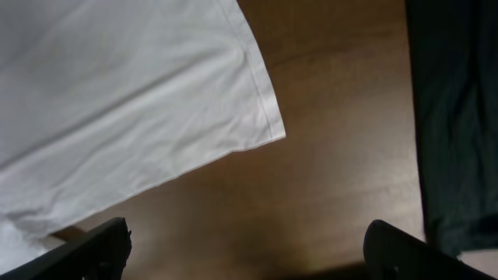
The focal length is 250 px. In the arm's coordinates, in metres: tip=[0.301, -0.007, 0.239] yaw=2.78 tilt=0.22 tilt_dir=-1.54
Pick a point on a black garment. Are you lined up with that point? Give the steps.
Black garment: at (452, 24)
Where the gripper would land: (263, 122)
Error right in the image ≈ 0.215 m
Error up in the image ≈ 0.120 m
Image right, in the arm's axes = (cos(yaw), sin(yaw)) = (cos(2.78), sin(2.78)) = (-0.935, 0.354)
Image up, in the arm's axes = (-sin(yaw), cos(yaw)) = (-0.354, -0.935)
Move = error right · image right + error up · image up = 0.215 · (-0.935, 0.354) + 0.120 · (-0.354, -0.935) = (-0.244, -0.036) m
Target = tip + move = (0.301, -0.007) + (-0.244, -0.036) = (0.057, -0.043) m
Distance to move = √((-0.244)² + (-0.036)²) = 0.247 m
Lined up (within 0.02 m)? 0.247 ≥ 0.02, so no
